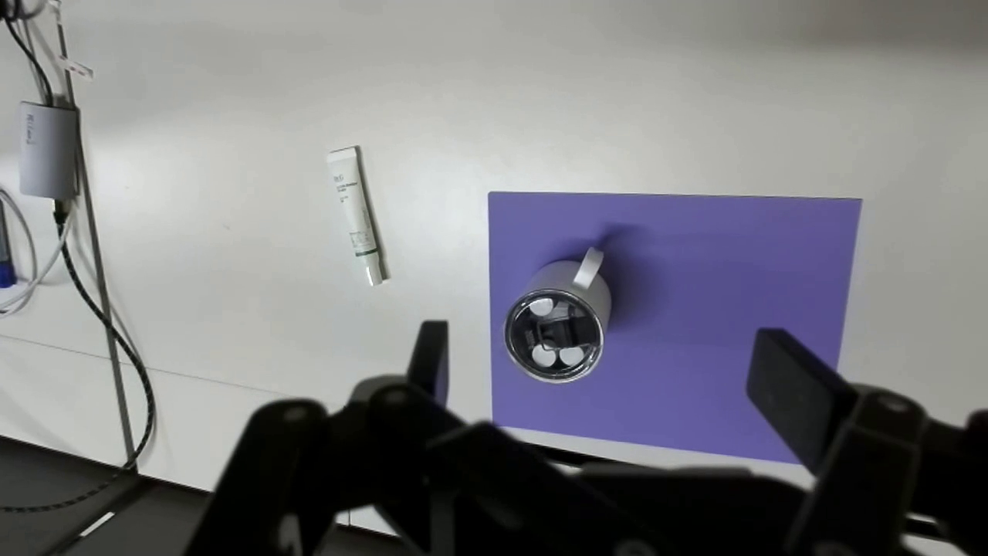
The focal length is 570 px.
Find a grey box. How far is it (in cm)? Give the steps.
Location: (49, 150)
Endpoints: (48, 106), (48, 198)
Span in the image = 198 - 106 = 92 px
Physical span ≈ 10.5 cm
Depth = focal length * physical span / span in the image = 570 * 10.5 / 92 = 65.1 cm
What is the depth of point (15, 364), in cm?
81.0
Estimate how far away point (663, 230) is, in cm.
52.4
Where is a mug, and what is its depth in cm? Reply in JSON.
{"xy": [593, 288], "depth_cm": 49.8}
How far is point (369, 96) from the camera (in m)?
0.559
